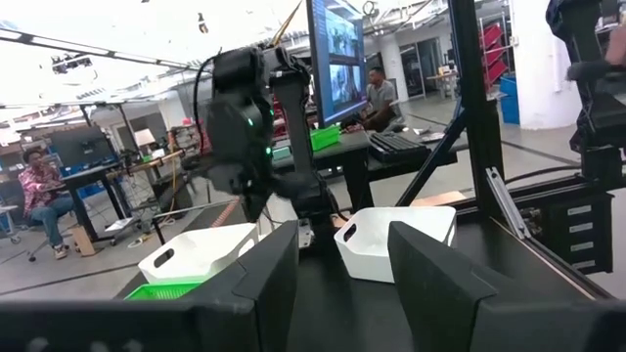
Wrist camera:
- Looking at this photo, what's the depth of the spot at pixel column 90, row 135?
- It's about 3542 millimetres away.
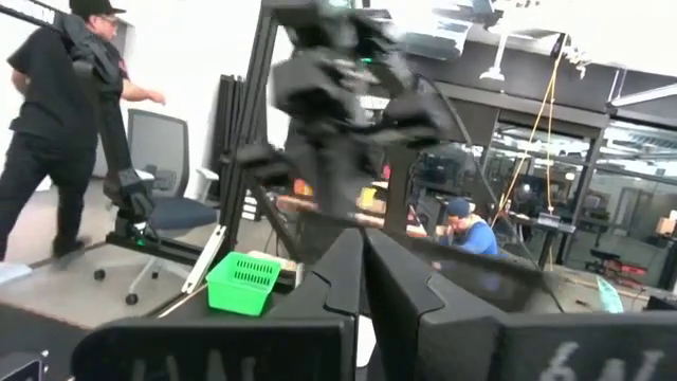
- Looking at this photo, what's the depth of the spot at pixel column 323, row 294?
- It's about 64 millimetres away.
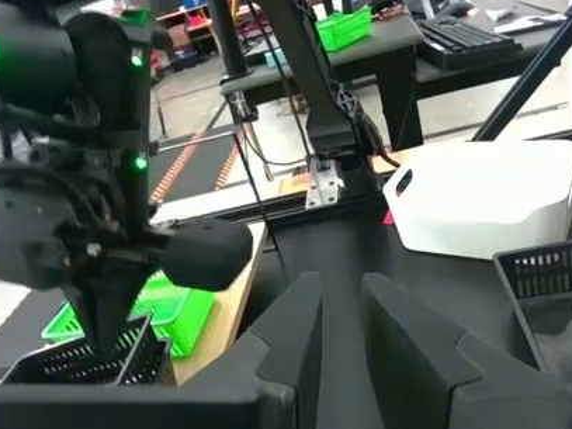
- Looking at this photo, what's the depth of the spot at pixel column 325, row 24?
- It's about 959 millimetres away.
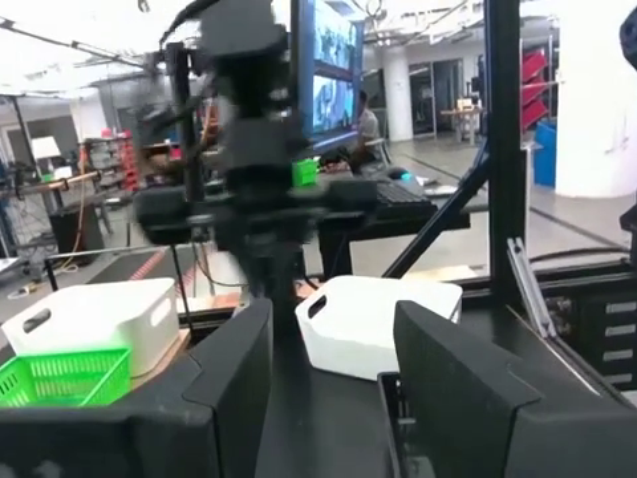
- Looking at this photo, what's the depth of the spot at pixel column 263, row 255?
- It's about 319 millimetres away.
